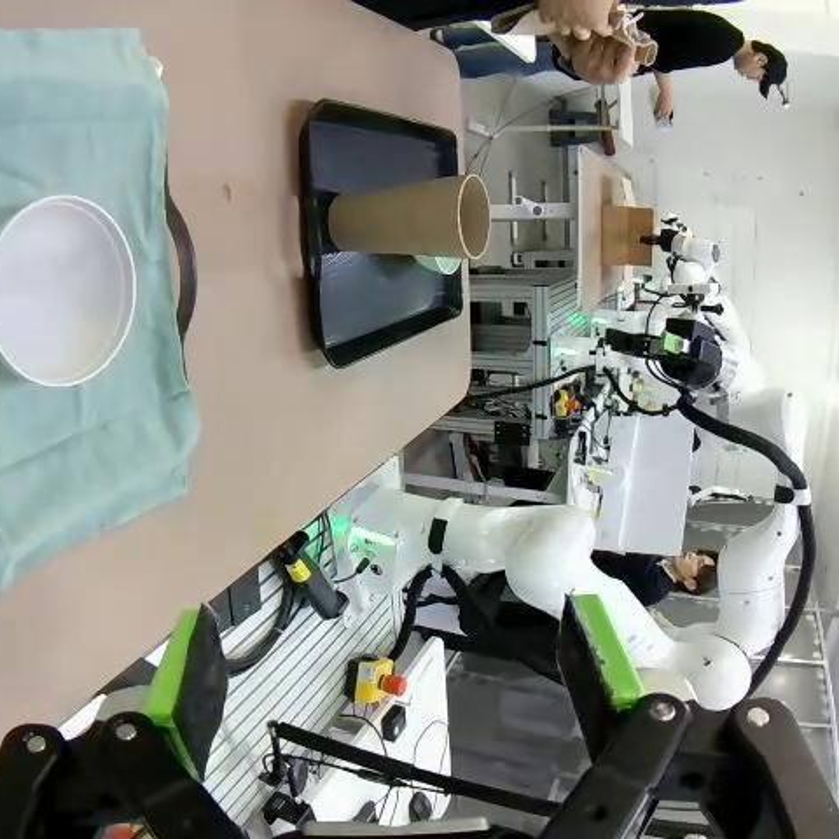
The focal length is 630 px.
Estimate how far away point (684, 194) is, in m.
5.042
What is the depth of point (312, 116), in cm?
57.1
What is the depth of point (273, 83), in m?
0.545
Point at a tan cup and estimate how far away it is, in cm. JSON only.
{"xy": [439, 217], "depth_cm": 58.6}
